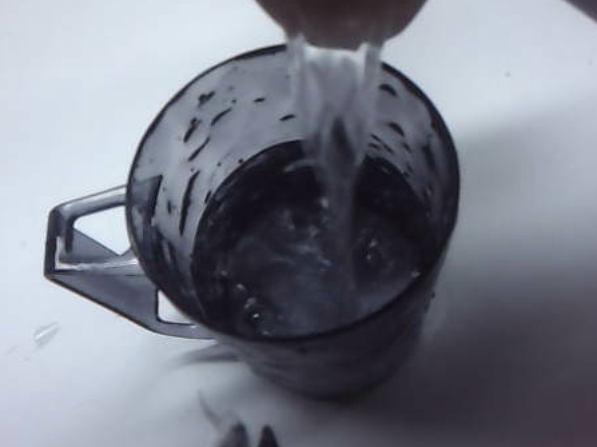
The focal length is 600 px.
Say which is nearer to the lens: the point at (59, 335) or the point at (55, 94). Reply in plain English.
Between the point at (59, 335) and the point at (55, 94), the one that comes first in depth is the point at (59, 335).
How far away from the viewer does the point at (42, 408) sit? No need to be exact. Reply in plain English.
The estimated depth of the point at (42, 408) from the camera is 22 cm.
I'm trying to tell which is farther from the camera, the point at (562, 90) or the point at (322, 166). Reply in plain English.
Comparing the point at (562, 90) with the point at (322, 166), the object at greater depth is the point at (562, 90).
Determine the distance from the point at (12, 431) to the point at (59, 335). No need to be exact. Reply in plain English.
As the crow flies, the point at (12, 431) to the point at (59, 335) is 4 cm.
Find the distance between the point at (12, 431) and the camera. No need to be exact. Reply in plain English.
The point at (12, 431) sits 22 cm from the camera.
